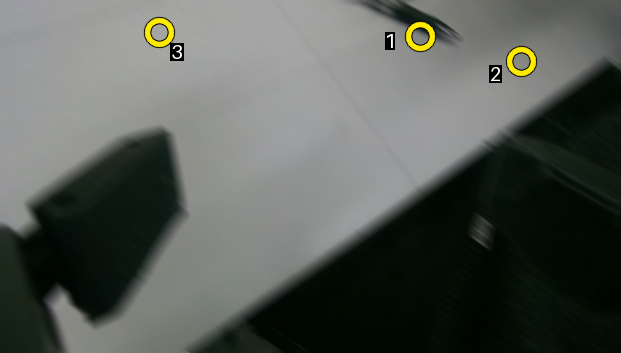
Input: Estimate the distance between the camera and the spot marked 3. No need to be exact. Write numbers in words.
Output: two hundred eight millimetres
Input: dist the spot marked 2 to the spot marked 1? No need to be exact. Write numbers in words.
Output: ninety millimetres
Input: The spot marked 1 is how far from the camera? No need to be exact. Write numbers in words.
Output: two hundred fifty-five millimetres
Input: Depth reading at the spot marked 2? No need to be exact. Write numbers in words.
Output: two hundred seventy millimetres
